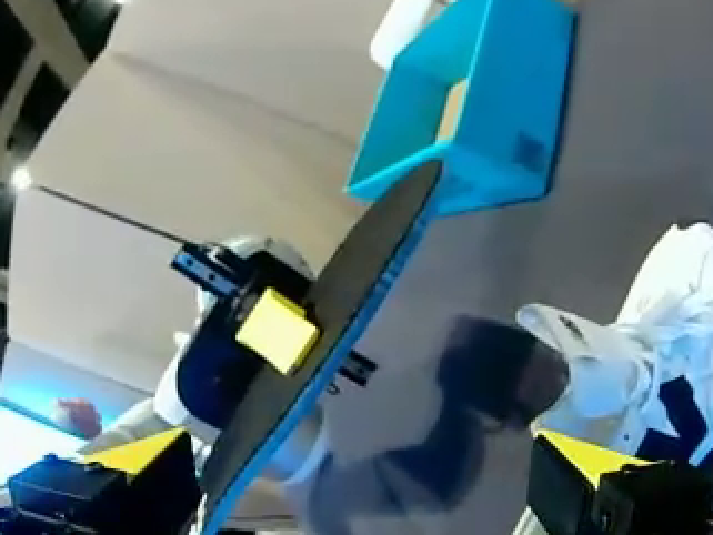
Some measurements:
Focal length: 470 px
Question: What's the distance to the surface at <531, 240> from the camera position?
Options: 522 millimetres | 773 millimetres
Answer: 522 millimetres

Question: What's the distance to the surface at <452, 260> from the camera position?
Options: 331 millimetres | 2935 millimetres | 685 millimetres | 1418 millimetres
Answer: 685 millimetres

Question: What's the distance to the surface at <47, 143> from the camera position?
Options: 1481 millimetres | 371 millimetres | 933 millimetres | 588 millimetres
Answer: 1481 millimetres

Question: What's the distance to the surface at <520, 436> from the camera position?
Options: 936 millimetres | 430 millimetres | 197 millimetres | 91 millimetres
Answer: 430 millimetres

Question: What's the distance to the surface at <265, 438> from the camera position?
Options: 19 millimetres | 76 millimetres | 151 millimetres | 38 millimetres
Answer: 151 millimetres

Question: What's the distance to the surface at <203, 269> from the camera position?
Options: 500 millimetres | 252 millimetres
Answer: 252 millimetres

